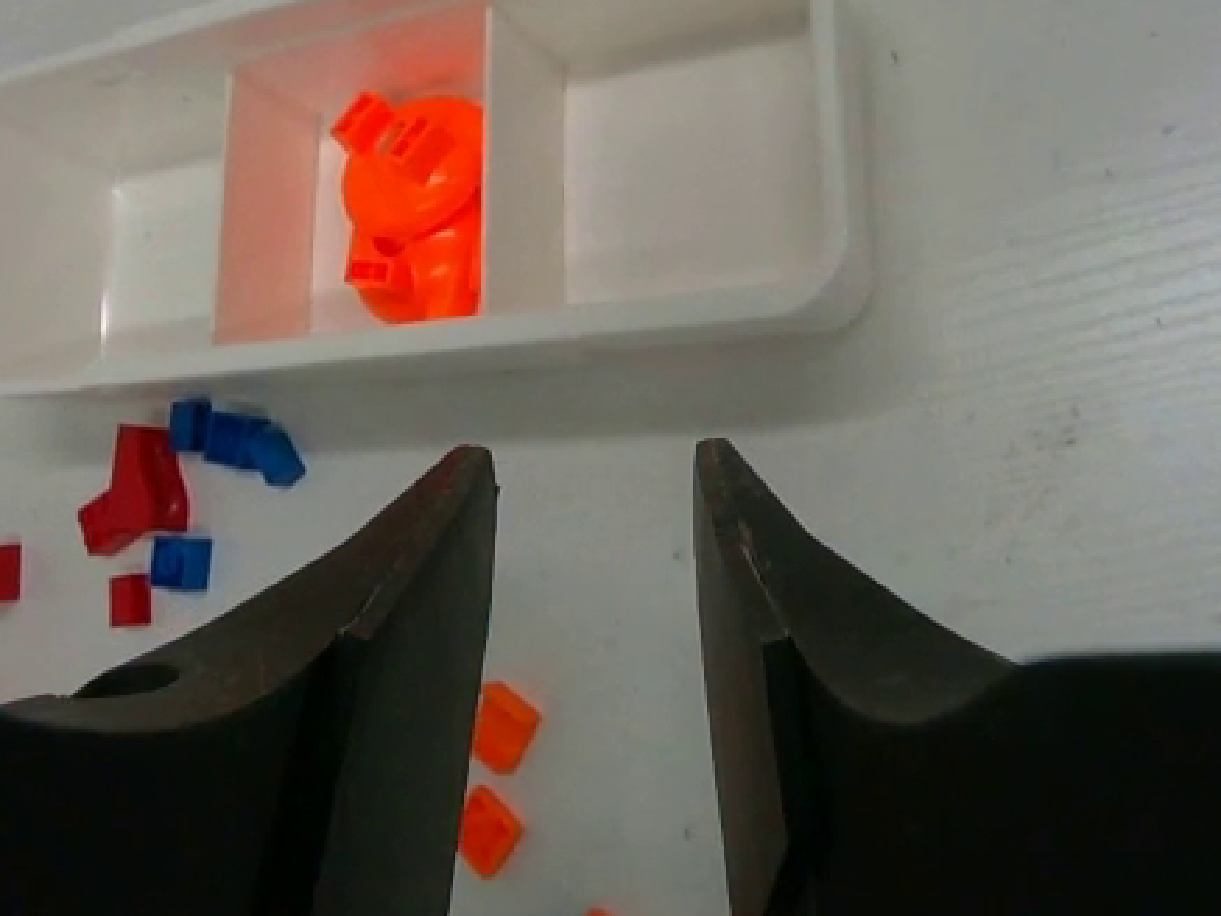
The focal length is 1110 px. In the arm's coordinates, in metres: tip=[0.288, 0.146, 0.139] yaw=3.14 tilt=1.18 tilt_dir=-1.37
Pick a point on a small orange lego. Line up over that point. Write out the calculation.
Small orange lego: pixel (504, 713)
Spot straight below the gripper: (848, 523)
Offset right in the image ~ -0.090 m
Offset up in the image ~ -0.043 m
Image right, in the arm's axes = (cos(yaw), sin(yaw)) = (cos(3.14), sin(3.14)) = (-1.000, 0.002)
Image up, in the arm's axes = (-sin(yaw), cos(yaw)) = (-0.002, -1.000)
Move = offset right * image right + offset up * image up = -0.090 * (-1.000, 0.002) + (-0.043) * (-0.002, -1.000) = (0.090, 0.043) m
Target = tip + move = (0.288, 0.146) + (0.090, 0.043) = (0.378, 0.189) m
Distance to move = sqrt(0.090**2 + 0.043**2) = 0.100 m
Lined up before the move (within 0.02 m)? 0.100 >= 0.02, so no
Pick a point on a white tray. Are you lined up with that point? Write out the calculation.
White tray: pixel (132, 224)
Spot straight below the gripper: (848, 523)
Offset right in the image ~ -0.238 m
Offset up in the image ~ 0.111 m
Image right, in the arm's axes = (cos(yaw), sin(yaw)) = (cos(3.14), sin(3.14)) = (-1.000, 0.002)
Image up, in the arm's axes = (-sin(yaw), cos(yaw)) = (-0.002, -1.000)
Move = offset right * image right + offset up * image up = -0.238 * (-1.000, 0.002) + 0.111 * (-0.002, -1.000) = (0.238, -0.111) m
Target = tip + move = (0.288, 0.146) + (0.238, -0.111) = (0.526, 0.035) m
Distance to move = sqrt(0.238**2 + (-0.111)**2) = 0.263 m
Lined up (within 0.02 m)? 0.263 >= 0.02, so no
